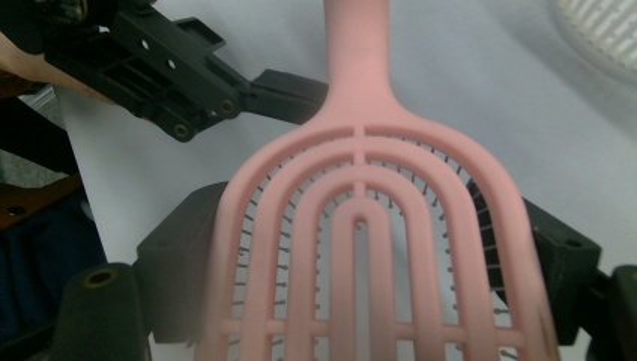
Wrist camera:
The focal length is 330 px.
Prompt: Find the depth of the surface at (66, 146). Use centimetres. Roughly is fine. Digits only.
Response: 45

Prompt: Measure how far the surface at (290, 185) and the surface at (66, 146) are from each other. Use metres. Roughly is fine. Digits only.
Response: 0.50

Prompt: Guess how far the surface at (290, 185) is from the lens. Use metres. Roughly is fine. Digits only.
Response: 0.08

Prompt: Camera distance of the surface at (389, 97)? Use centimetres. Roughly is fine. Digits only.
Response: 8

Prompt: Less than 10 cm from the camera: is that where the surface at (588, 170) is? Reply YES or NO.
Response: NO

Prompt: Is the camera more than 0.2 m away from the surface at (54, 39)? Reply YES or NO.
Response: NO

